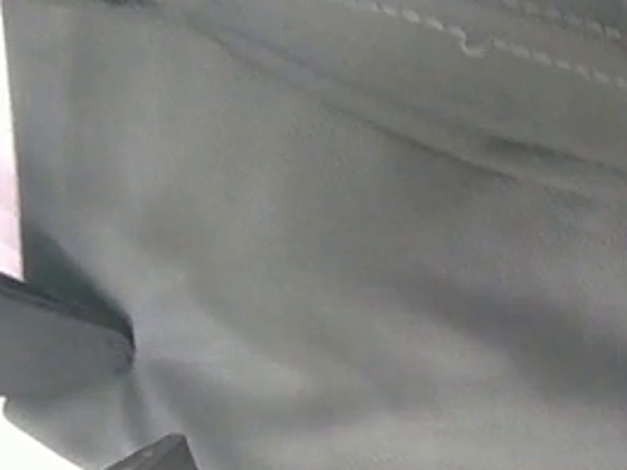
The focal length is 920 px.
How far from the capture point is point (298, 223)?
0.197m

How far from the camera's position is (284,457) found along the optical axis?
216 millimetres

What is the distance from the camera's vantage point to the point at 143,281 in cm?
22.6

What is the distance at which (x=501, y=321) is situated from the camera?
179 millimetres

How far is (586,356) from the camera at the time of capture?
0.172 metres

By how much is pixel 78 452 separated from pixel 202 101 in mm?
106

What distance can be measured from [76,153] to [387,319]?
0.086m

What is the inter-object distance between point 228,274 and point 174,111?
3.7 cm

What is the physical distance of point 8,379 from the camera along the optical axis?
0.232m

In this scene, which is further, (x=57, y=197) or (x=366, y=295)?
(x=57, y=197)

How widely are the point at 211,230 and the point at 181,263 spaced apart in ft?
0.046

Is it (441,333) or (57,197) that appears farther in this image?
(57,197)

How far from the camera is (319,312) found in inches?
7.84

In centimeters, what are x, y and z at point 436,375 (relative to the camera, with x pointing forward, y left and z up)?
(18.7, -2.5, -2.9)

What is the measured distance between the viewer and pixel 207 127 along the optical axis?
204 mm

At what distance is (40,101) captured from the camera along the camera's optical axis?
9.01 inches

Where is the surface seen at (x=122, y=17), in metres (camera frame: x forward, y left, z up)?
(0.210, 0.039, 0.045)

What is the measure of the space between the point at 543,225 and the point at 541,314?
0.70 inches

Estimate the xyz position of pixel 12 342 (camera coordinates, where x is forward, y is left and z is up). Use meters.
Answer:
(0.226, 0.069, -0.026)

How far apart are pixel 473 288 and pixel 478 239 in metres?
0.010
